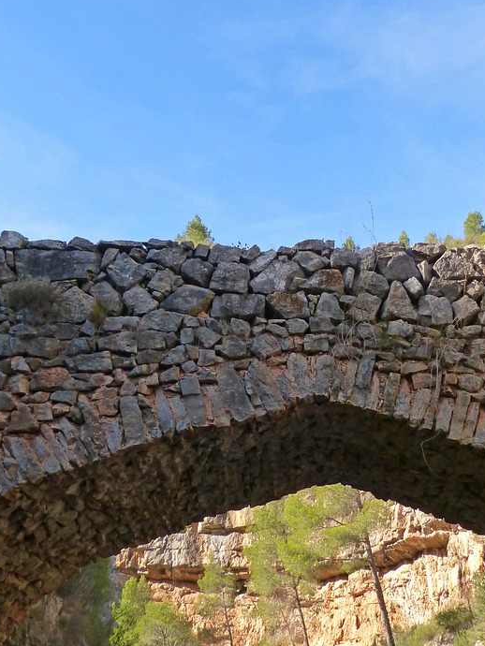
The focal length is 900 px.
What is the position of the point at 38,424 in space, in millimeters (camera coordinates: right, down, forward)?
(-1316, 660, 5932)

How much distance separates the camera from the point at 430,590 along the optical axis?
23.5 meters

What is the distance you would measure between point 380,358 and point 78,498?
2281mm

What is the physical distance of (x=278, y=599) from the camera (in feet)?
84.6

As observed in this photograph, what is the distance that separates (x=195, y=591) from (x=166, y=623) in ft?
18.0

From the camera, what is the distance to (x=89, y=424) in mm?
5919

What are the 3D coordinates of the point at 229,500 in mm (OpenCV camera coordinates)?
(-95, 1374, 7000)

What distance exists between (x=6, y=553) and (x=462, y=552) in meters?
19.2

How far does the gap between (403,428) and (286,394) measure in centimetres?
85

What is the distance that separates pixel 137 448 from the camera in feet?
19.5

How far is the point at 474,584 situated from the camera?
2229cm

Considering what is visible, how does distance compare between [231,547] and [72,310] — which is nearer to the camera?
[72,310]

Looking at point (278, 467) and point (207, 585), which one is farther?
point (207, 585)

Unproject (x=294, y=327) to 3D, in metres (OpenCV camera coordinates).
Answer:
(0.36, 0.03, 6.20)

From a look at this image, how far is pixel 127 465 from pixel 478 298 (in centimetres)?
272

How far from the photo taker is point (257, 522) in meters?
25.8

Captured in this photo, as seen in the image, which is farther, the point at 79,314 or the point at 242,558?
the point at 242,558

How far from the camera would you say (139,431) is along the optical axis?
590cm

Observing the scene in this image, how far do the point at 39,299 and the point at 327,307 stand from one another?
1.96m

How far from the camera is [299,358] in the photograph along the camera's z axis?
612cm

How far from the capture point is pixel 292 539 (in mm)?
23592
